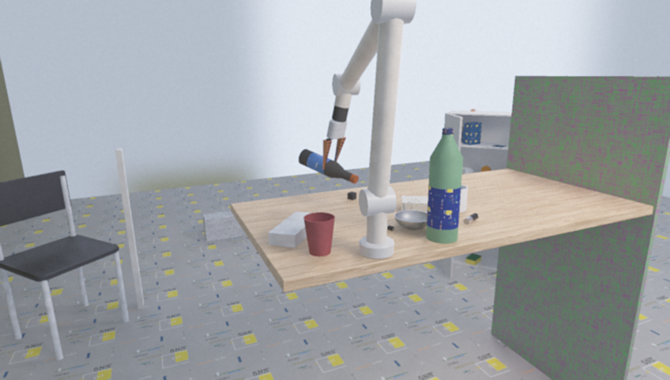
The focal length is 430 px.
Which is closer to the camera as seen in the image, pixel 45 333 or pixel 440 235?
pixel 440 235

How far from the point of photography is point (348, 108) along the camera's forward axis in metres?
1.42

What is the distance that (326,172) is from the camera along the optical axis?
1.49m

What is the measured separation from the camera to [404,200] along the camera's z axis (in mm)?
1471

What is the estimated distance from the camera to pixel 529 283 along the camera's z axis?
80.56 inches

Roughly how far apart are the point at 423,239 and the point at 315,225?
1.098 feet

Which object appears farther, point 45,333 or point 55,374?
point 45,333

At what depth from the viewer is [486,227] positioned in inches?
51.78

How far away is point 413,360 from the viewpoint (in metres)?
2.13

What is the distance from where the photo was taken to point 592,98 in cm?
165.5

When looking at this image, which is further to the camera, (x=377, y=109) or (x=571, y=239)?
(x=571, y=239)

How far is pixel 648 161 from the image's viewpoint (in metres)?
1.49

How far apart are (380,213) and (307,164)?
0.51 meters

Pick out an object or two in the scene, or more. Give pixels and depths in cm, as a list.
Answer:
- bowl (412, 217): 136.8 cm
- cup (319, 233): 109.8 cm
- box (289, 231): 119.8 cm

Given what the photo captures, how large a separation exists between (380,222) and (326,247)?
0.501 ft

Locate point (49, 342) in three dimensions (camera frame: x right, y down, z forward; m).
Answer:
(-1.523, 0.811, 2.317)

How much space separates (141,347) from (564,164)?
2214 mm

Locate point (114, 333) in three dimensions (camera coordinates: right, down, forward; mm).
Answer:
(-1208, 788, 2388)
